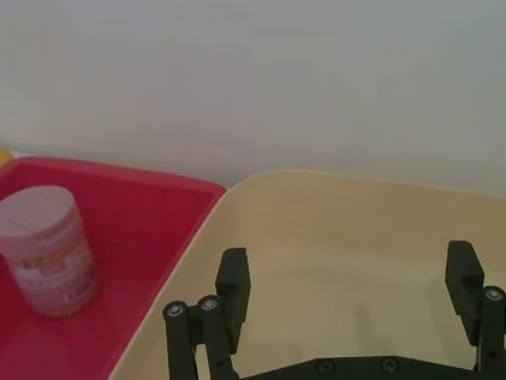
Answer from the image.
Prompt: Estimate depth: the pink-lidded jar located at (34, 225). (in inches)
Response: Around 11.3 inches.

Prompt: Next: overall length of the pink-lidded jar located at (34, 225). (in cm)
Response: Around 8.9 centimeters.

